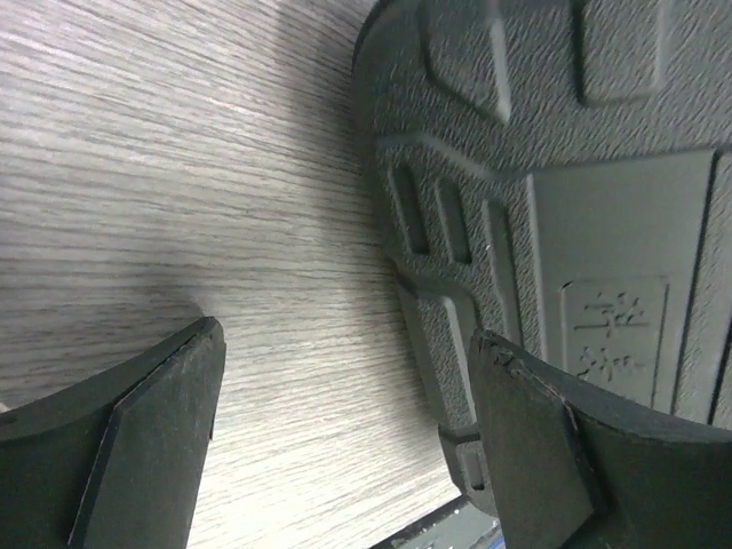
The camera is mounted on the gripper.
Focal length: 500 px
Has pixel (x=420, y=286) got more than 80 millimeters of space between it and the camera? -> Yes.
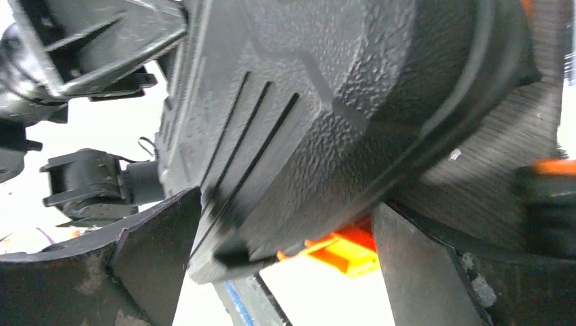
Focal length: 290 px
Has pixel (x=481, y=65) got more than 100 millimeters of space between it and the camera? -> No.
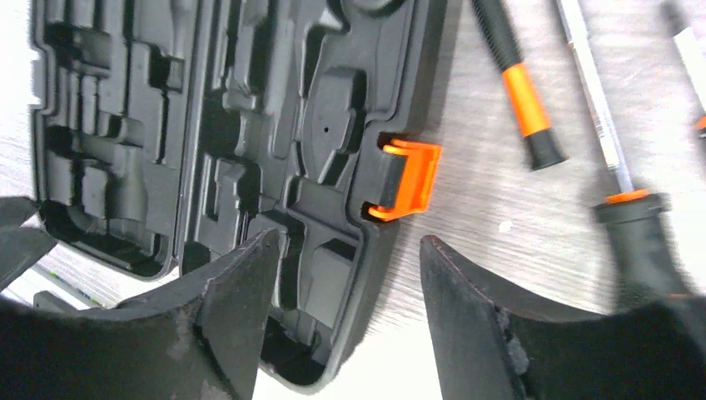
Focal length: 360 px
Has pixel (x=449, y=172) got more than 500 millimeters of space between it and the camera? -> No.
